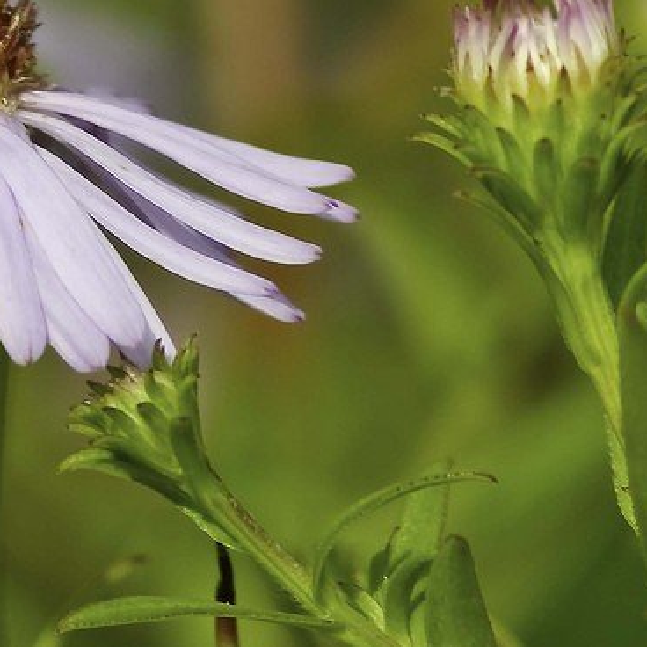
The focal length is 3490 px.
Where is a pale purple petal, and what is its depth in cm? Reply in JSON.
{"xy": [210, 153], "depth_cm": 12.1}
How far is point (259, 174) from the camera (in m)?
0.120
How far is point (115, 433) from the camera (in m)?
0.107
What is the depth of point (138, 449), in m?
0.107
